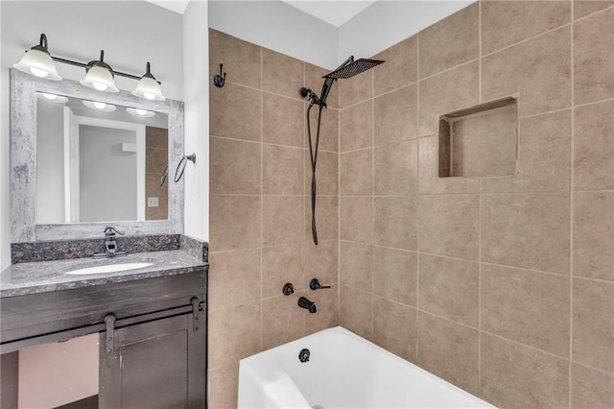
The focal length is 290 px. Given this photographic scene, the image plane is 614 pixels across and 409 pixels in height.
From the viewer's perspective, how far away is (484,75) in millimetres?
1329

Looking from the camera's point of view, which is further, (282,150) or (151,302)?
(282,150)

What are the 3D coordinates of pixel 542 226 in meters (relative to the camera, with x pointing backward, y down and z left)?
(-1.16, 0.09, -0.95)

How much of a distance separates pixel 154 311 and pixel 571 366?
181 cm

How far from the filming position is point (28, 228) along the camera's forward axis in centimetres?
156

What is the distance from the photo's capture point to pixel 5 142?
148 cm

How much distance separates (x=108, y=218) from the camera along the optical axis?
181cm

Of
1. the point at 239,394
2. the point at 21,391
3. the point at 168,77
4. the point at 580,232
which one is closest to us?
the point at 580,232

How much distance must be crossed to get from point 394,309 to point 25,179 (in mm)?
2208

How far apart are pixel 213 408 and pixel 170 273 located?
2.72ft

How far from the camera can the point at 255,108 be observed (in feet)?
5.73

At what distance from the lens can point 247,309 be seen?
1728 millimetres

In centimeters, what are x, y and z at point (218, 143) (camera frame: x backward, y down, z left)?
(-162, -34, 50)

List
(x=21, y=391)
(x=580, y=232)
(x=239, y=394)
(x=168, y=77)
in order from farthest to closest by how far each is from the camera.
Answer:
1. (x=168, y=77)
2. (x=239, y=394)
3. (x=21, y=391)
4. (x=580, y=232)

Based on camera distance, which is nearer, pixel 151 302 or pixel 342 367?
pixel 151 302

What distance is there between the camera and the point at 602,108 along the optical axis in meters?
1.02

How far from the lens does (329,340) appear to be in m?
1.94

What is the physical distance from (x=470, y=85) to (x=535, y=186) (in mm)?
557

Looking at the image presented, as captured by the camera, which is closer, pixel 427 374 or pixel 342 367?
pixel 427 374

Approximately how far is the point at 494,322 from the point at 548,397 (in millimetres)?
306

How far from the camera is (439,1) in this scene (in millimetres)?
1494

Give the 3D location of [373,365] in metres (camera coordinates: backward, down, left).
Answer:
(-1.72, 0.97, -0.40)

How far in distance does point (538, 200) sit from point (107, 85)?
2257 mm
